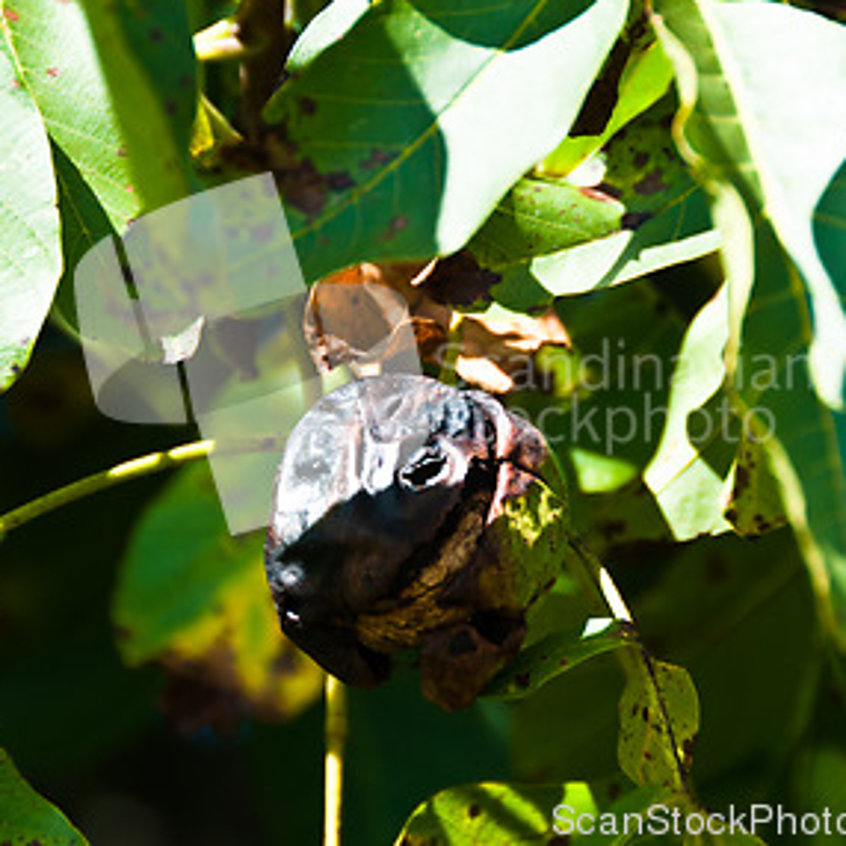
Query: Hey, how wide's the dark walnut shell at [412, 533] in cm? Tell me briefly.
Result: Somewhere near 4.1cm.
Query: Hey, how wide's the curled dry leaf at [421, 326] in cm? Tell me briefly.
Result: Somewhere near 1.8cm.
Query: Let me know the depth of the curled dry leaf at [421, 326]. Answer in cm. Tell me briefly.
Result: I'd say 40.8cm.
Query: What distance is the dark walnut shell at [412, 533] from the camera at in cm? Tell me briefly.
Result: The camera is 35.4cm from the dark walnut shell at [412, 533].
